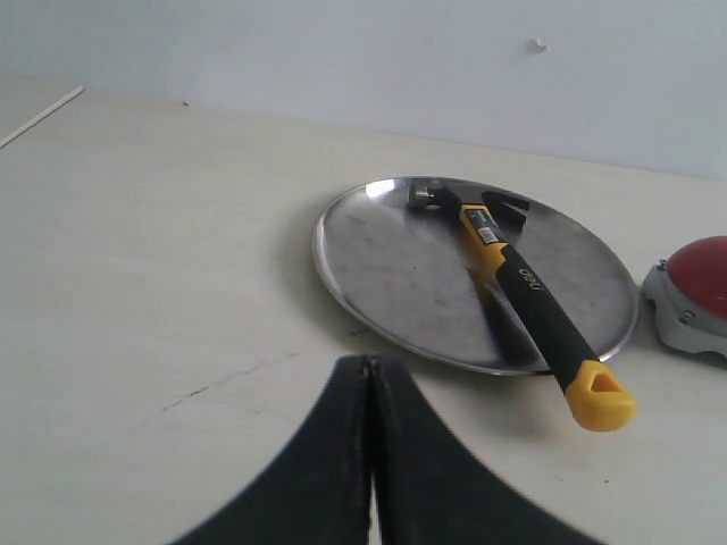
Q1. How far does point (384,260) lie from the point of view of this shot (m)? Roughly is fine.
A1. Approx. 0.46 m

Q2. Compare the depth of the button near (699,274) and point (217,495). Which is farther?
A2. The button near (699,274)

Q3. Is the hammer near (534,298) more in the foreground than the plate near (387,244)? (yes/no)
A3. Yes

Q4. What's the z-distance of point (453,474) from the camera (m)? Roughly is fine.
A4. Approx. 0.07 m

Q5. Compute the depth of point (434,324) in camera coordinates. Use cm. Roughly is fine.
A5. Approx. 40 cm

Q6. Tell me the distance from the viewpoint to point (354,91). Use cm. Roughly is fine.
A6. Approx. 65 cm

